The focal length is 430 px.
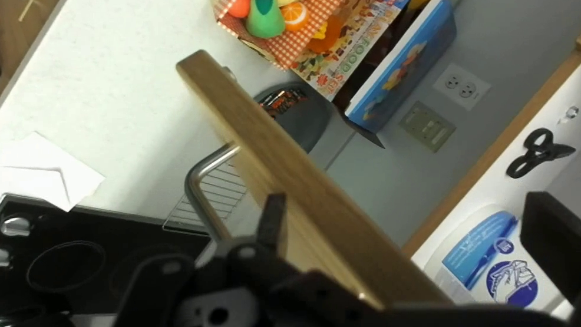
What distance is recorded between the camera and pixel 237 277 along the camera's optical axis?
11.0cm

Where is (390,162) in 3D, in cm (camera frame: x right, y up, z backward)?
(22.9, 0.1, -97.7)

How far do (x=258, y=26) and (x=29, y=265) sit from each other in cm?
64.2

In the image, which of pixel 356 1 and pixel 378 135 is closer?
pixel 356 1

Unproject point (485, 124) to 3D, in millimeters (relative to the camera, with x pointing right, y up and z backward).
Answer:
(404, 81, -871)

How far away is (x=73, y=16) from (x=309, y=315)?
70.5 cm

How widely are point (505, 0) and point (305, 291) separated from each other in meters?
1.017

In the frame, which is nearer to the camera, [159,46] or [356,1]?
[159,46]

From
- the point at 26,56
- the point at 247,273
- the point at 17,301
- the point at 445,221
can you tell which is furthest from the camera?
the point at 17,301

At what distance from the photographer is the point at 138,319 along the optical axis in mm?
94

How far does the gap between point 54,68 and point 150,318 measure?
709 mm

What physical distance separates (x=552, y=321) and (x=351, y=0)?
34.00 inches

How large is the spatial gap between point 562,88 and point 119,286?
98.7 centimetres

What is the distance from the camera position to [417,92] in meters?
0.978

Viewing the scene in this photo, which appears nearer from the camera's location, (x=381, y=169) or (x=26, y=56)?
(x=26, y=56)

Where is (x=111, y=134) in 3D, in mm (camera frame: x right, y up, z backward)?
(-326, 53, -810)

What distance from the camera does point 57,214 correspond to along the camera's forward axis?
845 mm

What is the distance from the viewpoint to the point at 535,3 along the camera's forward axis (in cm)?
86.8

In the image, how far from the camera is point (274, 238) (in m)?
0.127

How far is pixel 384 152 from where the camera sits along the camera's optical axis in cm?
99.1

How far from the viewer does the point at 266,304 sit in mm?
100

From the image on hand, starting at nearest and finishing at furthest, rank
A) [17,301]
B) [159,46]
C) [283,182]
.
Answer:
[283,182] < [159,46] < [17,301]

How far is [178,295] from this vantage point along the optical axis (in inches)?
3.98
